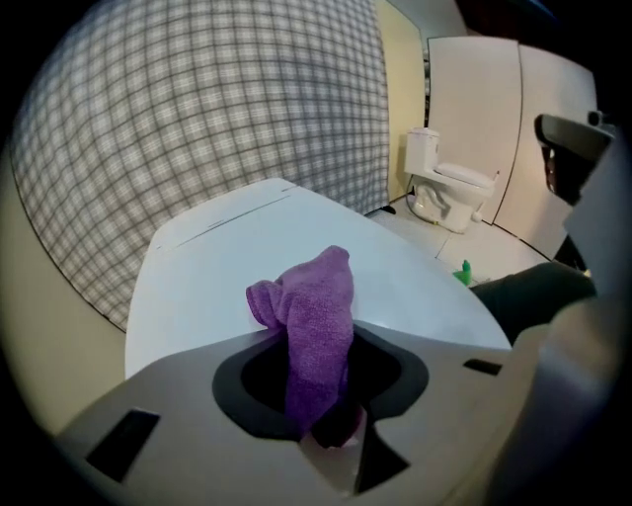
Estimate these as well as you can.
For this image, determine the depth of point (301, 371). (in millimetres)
75

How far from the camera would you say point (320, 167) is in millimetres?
657

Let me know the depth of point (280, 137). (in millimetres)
484

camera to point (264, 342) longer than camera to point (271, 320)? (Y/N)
N.

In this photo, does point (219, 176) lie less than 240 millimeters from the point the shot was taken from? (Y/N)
N.

